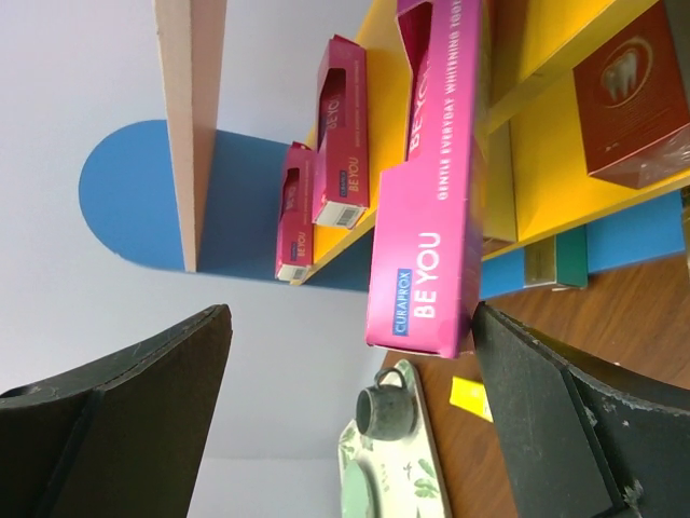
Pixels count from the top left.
**I need to know: is the point at 318,24 over 300mm from the camera?**
yes

**Quick check: how far is the point at 318,24 from the point at 661,35 (millimeters)?**
around 503mm

**What's the distance from my viewpoint to the point at 138,403 (millimeters)?**
around 90mm

**Estimate how far from the lens the point at 562,335 is. I need it in millimeters.**
around 469mm

**How far is the point at 130,68 from me, looking through this camera (millimeters)?**
around 586mm

**Is the point at 661,35 further back in the scene than the point at 382,62?**
no

